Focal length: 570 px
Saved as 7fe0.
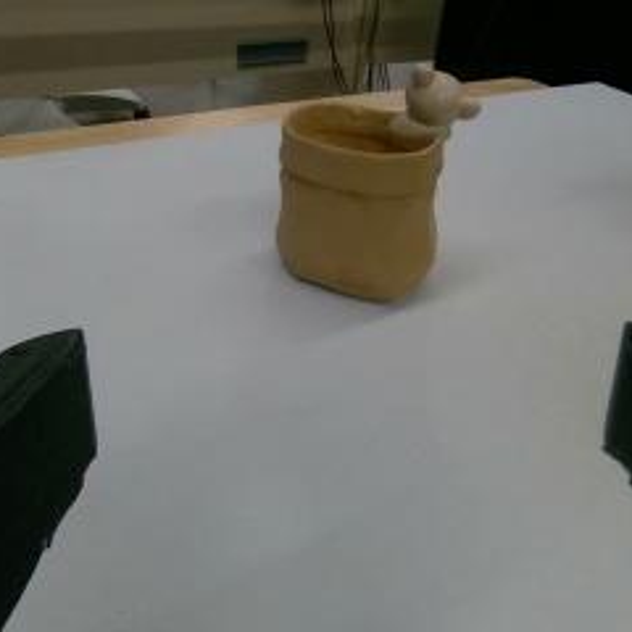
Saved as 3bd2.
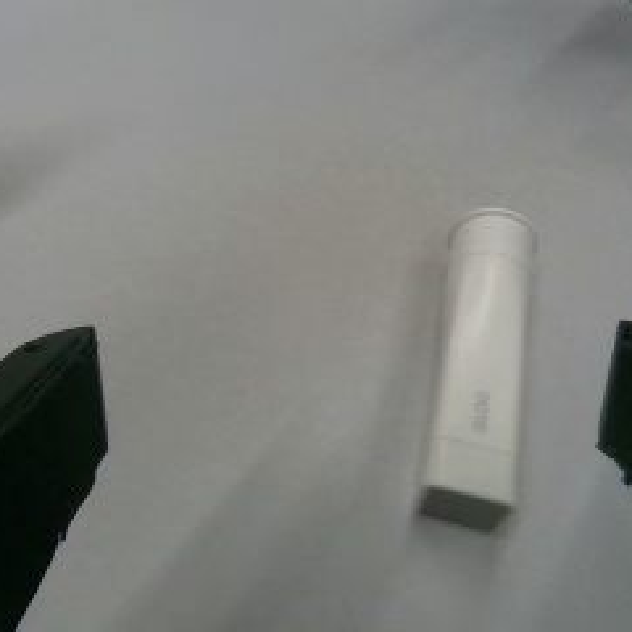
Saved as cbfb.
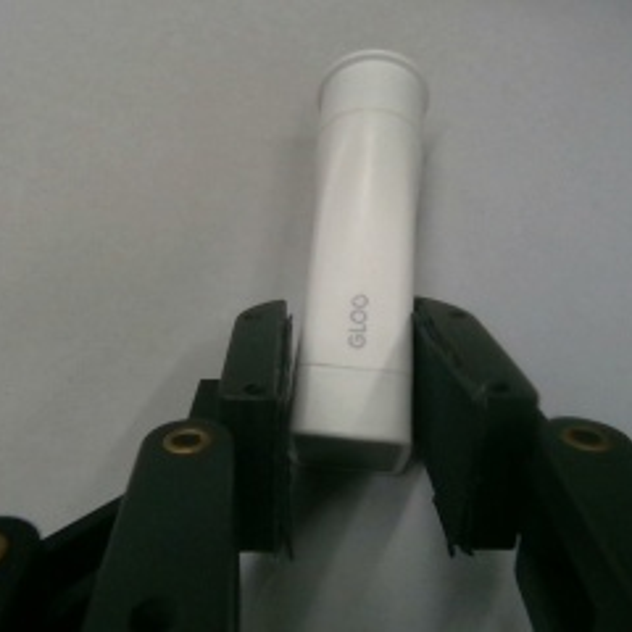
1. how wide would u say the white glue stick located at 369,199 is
Roughly 1.7 cm.
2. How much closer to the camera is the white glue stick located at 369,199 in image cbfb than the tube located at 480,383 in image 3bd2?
3.9 cm.
